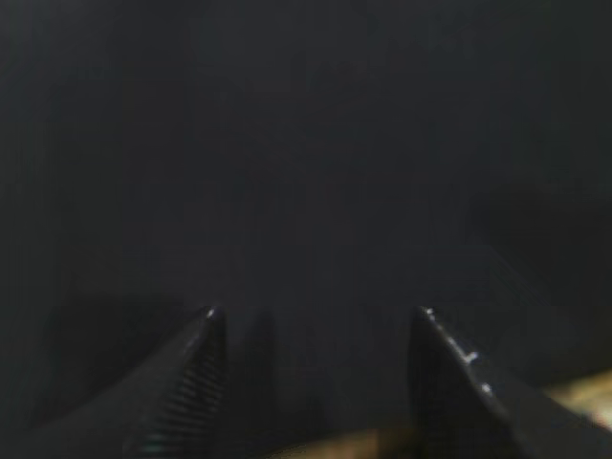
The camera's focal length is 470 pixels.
How much distance separates the camera from the spot at column 168, row 72 (centimetres)?
Answer: 35.8
Next, the distance between the spot at column 98, row 353 and the spot at column 444, row 210. Give it in centimetres.
Answer: 22.3
Quick one: the spot at column 564, row 327 nearer the lens than the spot at column 151, row 180? Return a boolean.
Answer: true
whether the spot at column 98, row 353 is farther from the viewer than the spot at column 390, row 154
Return a boolean.
Answer: false
At what distance from the camera does the spot at column 444, row 210 appear (centimetres)?
Answer: 30.3
Guess how far the spot at column 13, row 175 is from the lens. Give it in centimetres.
Answer: 31.8
What's the straight distance from the spot at column 168, row 72 over to the spot at column 13, row 175 (centimetres)?
Answer: 12.9
